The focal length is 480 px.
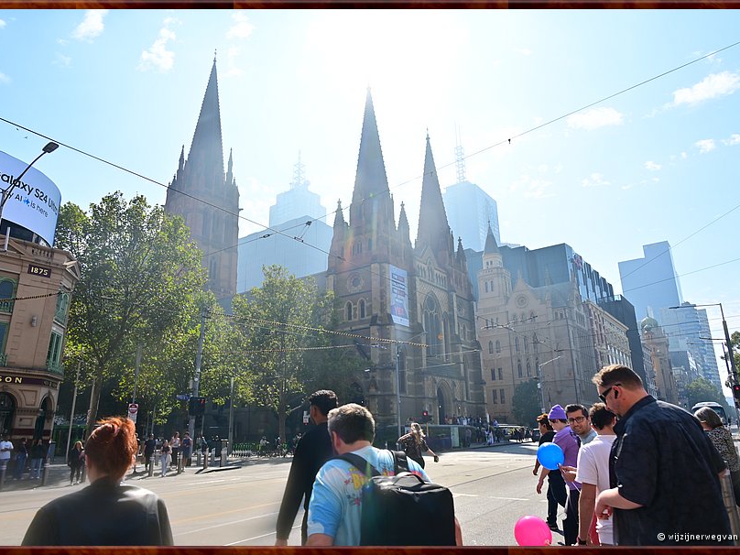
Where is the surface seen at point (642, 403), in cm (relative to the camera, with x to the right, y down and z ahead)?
(149, 69, 259)

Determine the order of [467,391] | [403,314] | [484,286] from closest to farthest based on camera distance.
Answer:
[403,314], [467,391], [484,286]

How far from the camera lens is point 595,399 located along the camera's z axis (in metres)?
44.9

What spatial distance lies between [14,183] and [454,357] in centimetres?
4700

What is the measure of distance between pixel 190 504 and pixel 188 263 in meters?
16.8

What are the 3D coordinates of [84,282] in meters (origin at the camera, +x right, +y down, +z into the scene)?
(-11.16, 0.20, 18.65)

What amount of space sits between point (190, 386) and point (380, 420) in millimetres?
19103

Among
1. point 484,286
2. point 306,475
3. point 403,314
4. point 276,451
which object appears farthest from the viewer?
point 484,286

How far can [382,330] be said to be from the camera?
41998 millimetres

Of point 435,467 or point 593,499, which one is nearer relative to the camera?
point 593,499

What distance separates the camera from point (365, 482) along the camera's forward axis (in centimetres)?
231

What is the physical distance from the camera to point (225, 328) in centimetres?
3618

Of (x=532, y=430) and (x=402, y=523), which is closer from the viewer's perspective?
(x=402, y=523)

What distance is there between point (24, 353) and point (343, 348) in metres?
23.7

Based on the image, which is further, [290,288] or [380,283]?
[380,283]

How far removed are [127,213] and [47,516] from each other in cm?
2283

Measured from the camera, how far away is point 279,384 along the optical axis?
32325 millimetres

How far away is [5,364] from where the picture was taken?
15.1 metres

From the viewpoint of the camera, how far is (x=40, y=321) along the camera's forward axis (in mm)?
15225

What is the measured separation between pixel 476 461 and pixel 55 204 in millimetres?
18690

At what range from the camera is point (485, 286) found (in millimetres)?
61625

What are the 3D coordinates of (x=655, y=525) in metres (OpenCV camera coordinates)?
(1.36, 1.18, 2.27)

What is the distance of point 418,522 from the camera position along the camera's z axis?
2136 mm
